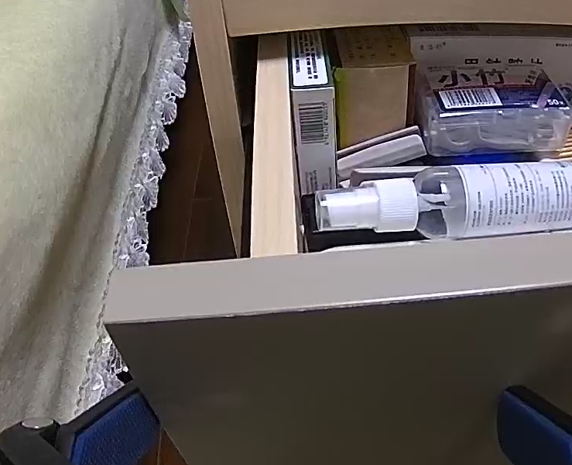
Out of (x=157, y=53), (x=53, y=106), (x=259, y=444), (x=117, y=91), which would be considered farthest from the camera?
(x=157, y=53)

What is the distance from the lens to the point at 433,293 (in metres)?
0.107

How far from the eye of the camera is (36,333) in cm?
37.1

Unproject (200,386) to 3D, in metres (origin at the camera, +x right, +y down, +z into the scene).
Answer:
(-0.019, 0.034, 0.123)

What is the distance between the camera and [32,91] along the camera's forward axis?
0.394 meters

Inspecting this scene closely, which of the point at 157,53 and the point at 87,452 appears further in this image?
the point at 157,53

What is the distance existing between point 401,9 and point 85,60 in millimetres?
320

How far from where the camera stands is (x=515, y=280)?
0.106m

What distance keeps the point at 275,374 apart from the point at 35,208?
309mm

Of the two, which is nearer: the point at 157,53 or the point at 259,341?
the point at 259,341

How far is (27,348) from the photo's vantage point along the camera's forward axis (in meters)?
0.354

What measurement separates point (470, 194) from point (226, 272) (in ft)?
0.509

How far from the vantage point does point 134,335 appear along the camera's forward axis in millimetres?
113

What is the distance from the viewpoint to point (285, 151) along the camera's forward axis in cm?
22.4

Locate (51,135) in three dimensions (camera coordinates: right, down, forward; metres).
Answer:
(-0.176, -0.074, 0.401)

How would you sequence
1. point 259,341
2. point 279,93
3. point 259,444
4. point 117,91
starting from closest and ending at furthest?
point 259,341 → point 259,444 → point 279,93 → point 117,91

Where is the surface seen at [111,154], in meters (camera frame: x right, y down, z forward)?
(-0.167, -0.075, 0.529)

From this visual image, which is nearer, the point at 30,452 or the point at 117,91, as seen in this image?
the point at 30,452

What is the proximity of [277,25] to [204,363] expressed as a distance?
194 millimetres

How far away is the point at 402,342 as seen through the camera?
0.114 meters

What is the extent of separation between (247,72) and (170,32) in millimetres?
568

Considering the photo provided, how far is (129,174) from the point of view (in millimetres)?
596
